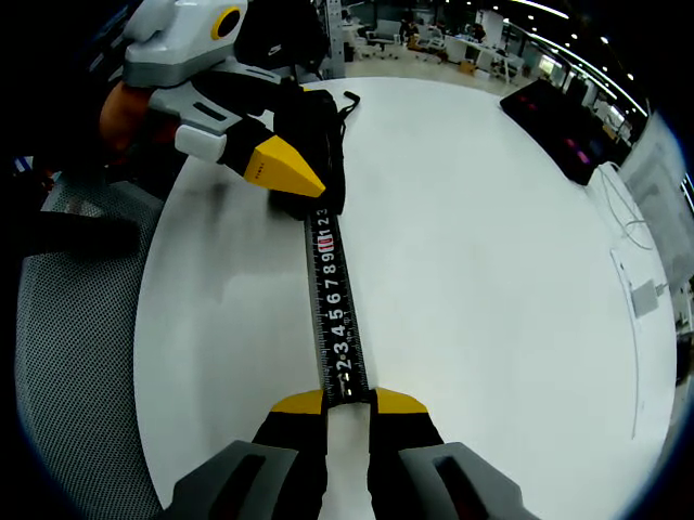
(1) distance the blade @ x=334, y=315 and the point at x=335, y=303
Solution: about 0.7cm
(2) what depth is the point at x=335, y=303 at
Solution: about 12.6cm
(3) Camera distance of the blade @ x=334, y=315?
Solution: about 12.4cm
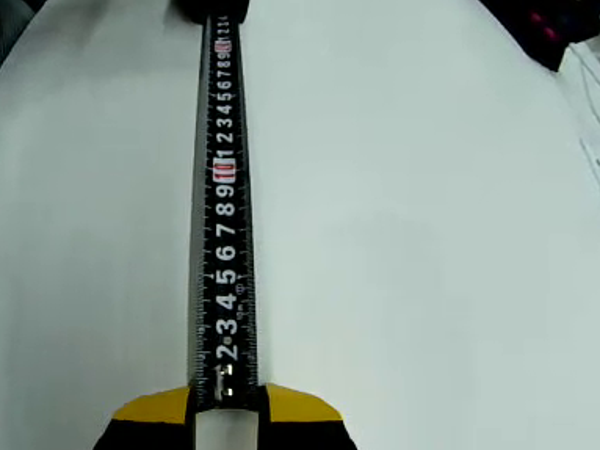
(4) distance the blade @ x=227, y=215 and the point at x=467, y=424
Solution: about 16.3cm
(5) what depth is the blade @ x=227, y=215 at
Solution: about 13.5cm
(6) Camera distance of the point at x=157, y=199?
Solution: about 15.0cm
